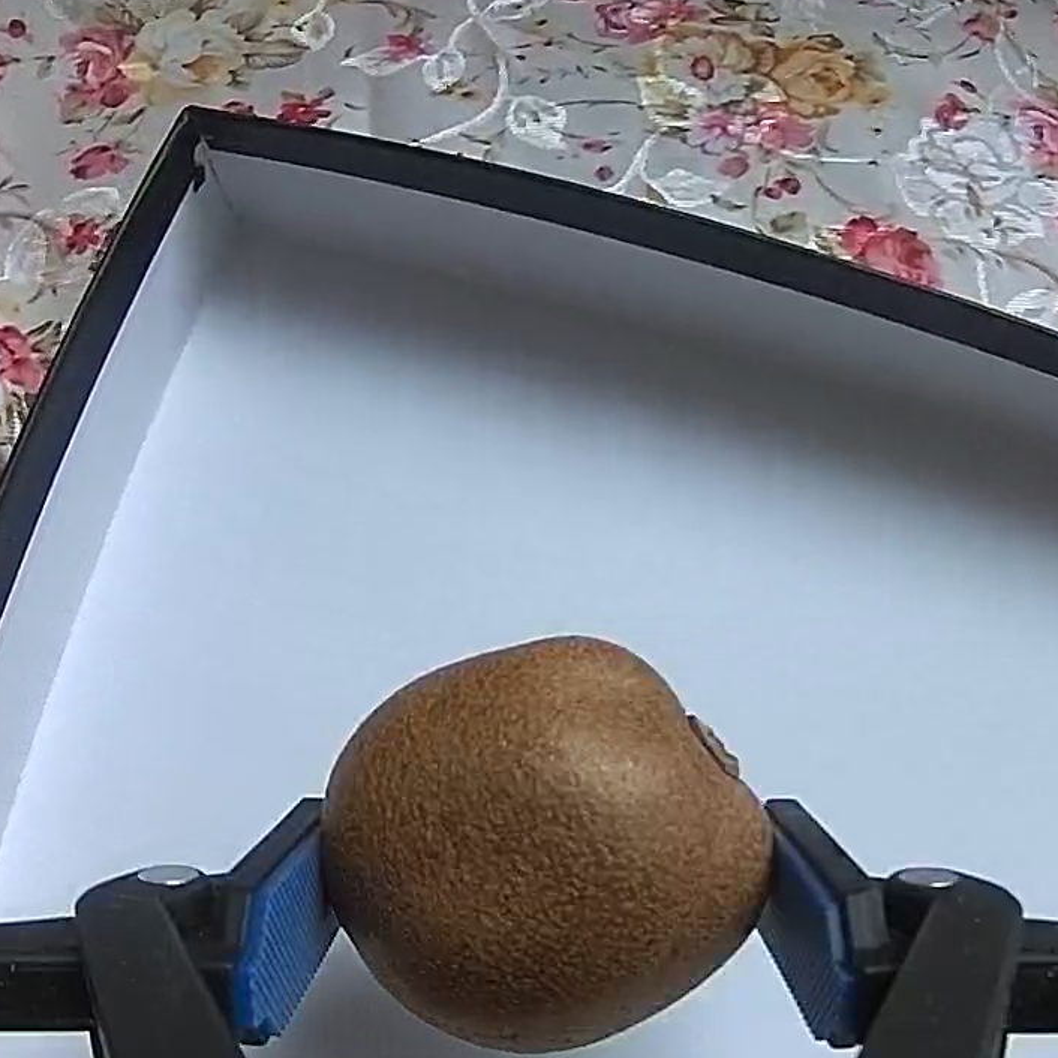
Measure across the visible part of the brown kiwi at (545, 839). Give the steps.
Physical span: about 4.8 cm
Edges: (361, 953), (712, 737)
Span in pixels = sqrt((712 - 361)^2 + (953 - 737)^2) = 412 px
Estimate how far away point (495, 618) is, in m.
0.21
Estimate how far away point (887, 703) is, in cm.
20.4
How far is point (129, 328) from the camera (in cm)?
19.7
